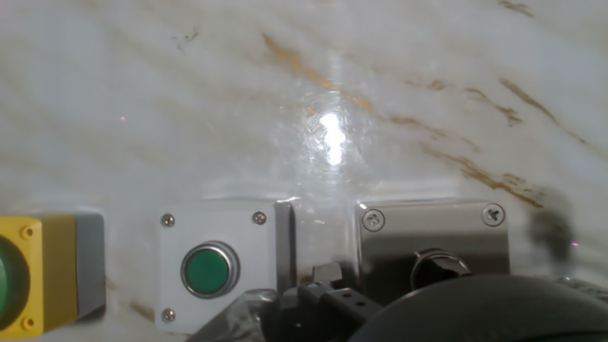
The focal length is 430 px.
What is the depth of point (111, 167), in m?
0.323
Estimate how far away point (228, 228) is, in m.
0.240
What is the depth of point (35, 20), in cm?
33.2
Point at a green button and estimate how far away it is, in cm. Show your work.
Pixel: (205, 271)
Edge pixels: (184, 272), (229, 272)
Size in pixels = 229 − 184 = 45 px
Physical size ≈ 2.4 cm
Depth = focal length × physical size ÷ size in pixels = 430 × 2.4 ÷ 45 = 22.9 cm
